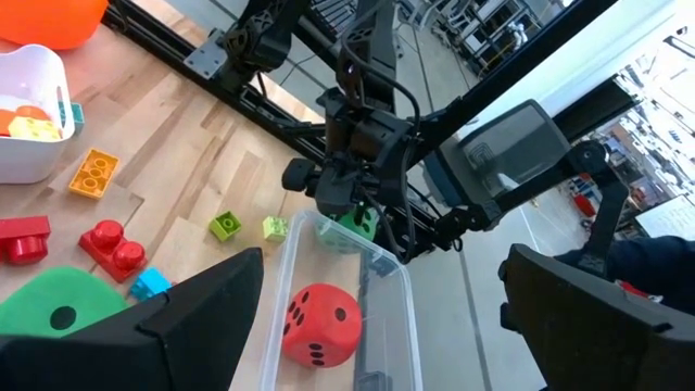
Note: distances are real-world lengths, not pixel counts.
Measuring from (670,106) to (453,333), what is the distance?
4007 millimetres

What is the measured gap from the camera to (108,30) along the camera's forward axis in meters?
0.570

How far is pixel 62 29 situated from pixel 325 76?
9.020 feet

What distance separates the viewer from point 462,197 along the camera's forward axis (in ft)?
6.611

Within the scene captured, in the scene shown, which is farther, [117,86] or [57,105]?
[117,86]

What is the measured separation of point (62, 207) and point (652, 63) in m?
5.649

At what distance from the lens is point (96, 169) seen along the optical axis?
1.336ft

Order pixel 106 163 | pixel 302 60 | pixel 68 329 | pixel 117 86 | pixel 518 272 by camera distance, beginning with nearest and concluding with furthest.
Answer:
pixel 518 272, pixel 68 329, pixel 106 163, pixel 117 86, pixel 302 60

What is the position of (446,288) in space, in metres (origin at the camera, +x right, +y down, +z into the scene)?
(0.637, 0.592, 2.325)

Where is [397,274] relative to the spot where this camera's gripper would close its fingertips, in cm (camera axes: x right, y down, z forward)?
(5.4, 8.3, 36.7)

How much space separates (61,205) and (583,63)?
4143mm

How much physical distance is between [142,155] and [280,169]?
0.774 feet

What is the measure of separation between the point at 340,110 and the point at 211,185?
0.764 feet

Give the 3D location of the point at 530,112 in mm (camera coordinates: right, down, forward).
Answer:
(1152, -553, 2240)

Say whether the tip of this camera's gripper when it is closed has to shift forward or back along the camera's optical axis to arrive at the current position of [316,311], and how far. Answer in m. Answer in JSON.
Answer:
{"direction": "forward", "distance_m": 0.323}

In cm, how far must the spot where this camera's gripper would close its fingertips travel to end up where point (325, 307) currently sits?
35.3

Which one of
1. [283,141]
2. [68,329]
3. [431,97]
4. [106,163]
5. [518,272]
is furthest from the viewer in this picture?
[431,97]

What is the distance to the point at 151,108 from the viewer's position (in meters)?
0.542

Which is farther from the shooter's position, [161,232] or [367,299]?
[367,299]

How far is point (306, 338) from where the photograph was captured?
0.421 metres

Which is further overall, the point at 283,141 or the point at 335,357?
the point at 283,141

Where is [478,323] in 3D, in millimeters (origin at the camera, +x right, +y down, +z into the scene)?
(845, 822, 2318)

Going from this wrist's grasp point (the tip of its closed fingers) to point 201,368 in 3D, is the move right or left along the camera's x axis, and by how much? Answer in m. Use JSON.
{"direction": "left", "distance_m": 0.041}

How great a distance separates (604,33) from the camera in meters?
3.213

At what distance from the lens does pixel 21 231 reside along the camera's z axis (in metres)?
0.319

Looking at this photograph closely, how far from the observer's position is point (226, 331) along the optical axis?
82 mm

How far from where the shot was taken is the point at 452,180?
206.4 cm
